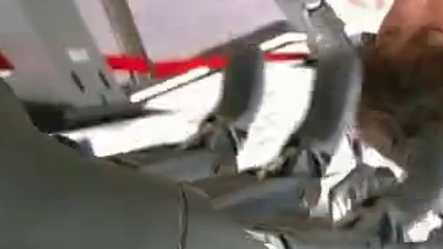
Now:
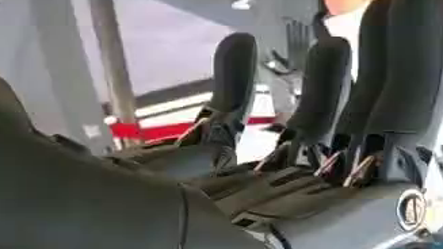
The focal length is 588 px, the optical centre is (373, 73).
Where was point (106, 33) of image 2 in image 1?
out of view
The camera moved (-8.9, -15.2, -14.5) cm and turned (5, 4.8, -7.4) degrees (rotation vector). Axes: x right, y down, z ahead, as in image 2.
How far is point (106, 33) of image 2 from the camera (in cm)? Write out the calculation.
Same point in image 1: out of view, so can't triangulate
Depth by eye ≈ 191.4 cm
